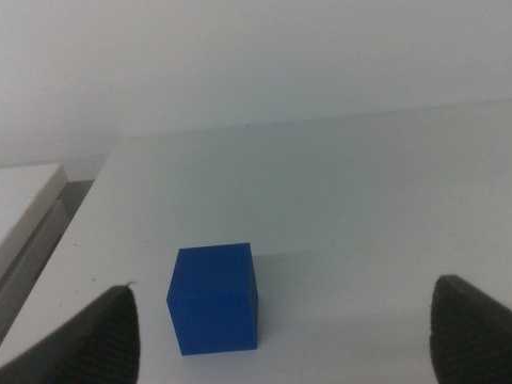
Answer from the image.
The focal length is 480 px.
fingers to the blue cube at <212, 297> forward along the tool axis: 14.6cm.
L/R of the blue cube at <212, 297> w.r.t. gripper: Left.
